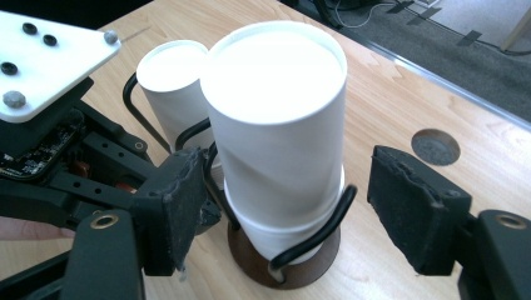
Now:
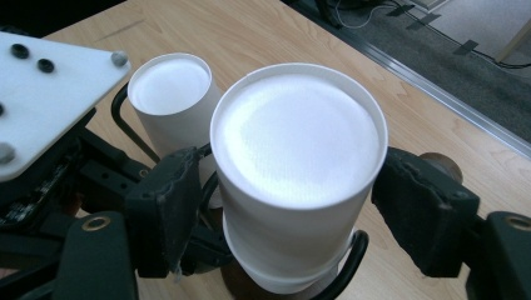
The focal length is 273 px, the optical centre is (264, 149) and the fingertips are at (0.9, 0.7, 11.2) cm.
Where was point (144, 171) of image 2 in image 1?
[139, 144]
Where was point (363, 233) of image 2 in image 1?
[352, 186]
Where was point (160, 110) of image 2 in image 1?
[164, 88]
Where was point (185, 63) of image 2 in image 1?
[187, 49]
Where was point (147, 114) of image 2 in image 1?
[152, 91]
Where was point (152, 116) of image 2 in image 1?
[156, 93]
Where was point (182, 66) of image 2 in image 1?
[183, 52]
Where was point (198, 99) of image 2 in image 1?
[197, 76]
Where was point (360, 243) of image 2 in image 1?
[348, 193]
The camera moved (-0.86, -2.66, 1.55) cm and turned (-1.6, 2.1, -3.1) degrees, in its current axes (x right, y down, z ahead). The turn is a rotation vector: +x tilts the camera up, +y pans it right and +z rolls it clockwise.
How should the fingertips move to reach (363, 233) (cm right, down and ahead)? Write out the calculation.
In image 1: (352, 186)
Lens distortion: small
Corrected for the turn = (352, 186) rotated by (1.6, -2.1, 3.1) degrees = (339, 182)
Parallax in y = 182 - 233 = -51 px
Pixels from centre = 182 - 149 = 33 px
Depth = (focal length * move down - pixels from centre * move ahead) / parallax = (273 * (-2.66) - 33 * 1.55) / (-51) = (-726.18 - 51.15) / (-51) = -777.33 / (-51) = 15.2 cm
Right of the camera = (x - centre x) * depth / focal length = (363 - 264) * 15.2 / 273 = 5.5 cm
Down from the camera = (y - centre y) * depth / focal length = (233 - 149) * 15.2 / 273 = 4.7 cm
From the fingertips = (right, down, depth) - fingertips = (5.5, 4.7, 15.2) - (0.9, 0.7, 11.2) = (4.6, 4.0, 4.0) cm
Between the fingers? no
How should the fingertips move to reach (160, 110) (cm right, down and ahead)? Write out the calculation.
In image 1: (164, 88)
Lens distortion: small
Corrected for the turn = (164, 88) rotated by (1.6, -2.1, 3.1) degrees = (155, 73)
Parallax in y = 73 - 110 = -37 px
Pixels from centre = 73 - 149 = -76 px
Depth = (focal length * move down - pixels from centre * move ahead) / parallax = (273 * (-2.66) - (-76) * 1.55) / (-37) = (-726.18 - (-117.8)) / (-37) = -608.38 / (-37) = 16.4 cm
Right of the camera = (x - centre x) * depth / focal length = (160 - 264) * 16.4 / 273 = -6.2 cm
Down from the camera = (y - centre y) * depth / focal length = (110 - 149) * 16.4 / 273 = -2.3 cm
From the fingertips = (right, down, depth) - fingertips = (-6.2, -2.3, 16.4) - (0.9, 0.7, 11.2) = (-7.1, -3.0, 5.2) cm
Between the fingers? no
